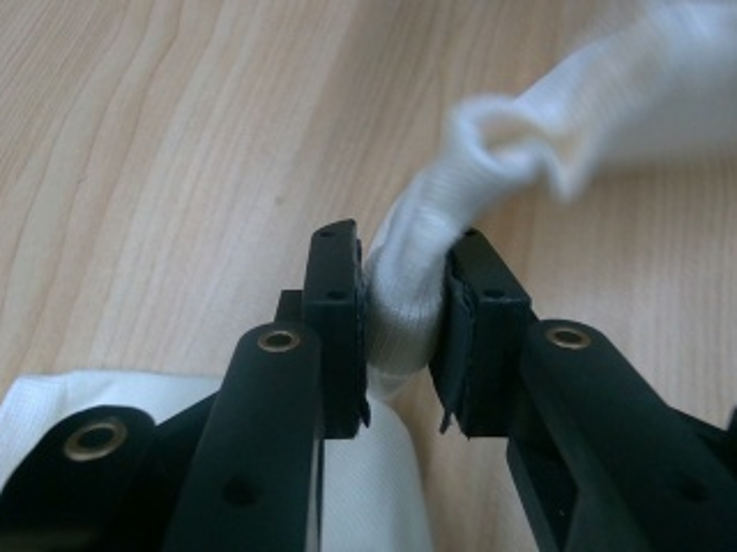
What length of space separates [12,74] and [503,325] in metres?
0.226

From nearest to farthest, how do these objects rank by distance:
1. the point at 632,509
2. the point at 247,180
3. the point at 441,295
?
1. the point at 632,509
2. the point at 441,295
3. the point at 247,180

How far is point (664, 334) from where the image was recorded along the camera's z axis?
12.8 cm

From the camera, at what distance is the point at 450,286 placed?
0.094 metres

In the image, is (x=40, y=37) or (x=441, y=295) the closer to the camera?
(x=441, y=295)

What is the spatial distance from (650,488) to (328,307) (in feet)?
0.157

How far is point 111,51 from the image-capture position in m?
0.200

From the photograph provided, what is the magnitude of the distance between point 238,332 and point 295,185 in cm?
5.1

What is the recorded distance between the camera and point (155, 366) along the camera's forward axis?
0.459 ft

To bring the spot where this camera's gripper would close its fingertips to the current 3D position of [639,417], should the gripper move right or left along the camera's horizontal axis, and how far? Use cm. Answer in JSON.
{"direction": "right", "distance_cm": 2.9}

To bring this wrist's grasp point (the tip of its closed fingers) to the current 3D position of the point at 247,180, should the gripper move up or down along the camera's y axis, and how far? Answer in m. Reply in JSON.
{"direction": "up", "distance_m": 0.027}

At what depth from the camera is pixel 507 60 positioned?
0.173m

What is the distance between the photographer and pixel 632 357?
127mm

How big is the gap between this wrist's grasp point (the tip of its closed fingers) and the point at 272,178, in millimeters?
71

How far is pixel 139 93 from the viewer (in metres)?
0.188

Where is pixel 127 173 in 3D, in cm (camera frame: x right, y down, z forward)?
(-8.3, -3.6, 17.1)

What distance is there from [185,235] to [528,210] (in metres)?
0.105

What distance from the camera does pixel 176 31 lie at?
20.1 centimetres

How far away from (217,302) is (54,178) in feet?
0.277

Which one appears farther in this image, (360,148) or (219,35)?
(219,35)

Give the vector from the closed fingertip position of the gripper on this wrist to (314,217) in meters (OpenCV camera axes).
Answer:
(-0.020, -0.014, 0.047)

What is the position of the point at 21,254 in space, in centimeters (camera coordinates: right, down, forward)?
(-11.4, -0.7, 16.2)

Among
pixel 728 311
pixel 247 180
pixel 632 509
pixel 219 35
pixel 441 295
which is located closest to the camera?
pixel 632 509

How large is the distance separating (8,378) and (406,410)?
11.7 centimetres

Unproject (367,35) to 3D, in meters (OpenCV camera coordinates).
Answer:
(0.000, -0.090, 0.187)

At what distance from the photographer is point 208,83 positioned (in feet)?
0.608

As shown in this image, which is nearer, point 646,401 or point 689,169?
point 646,401
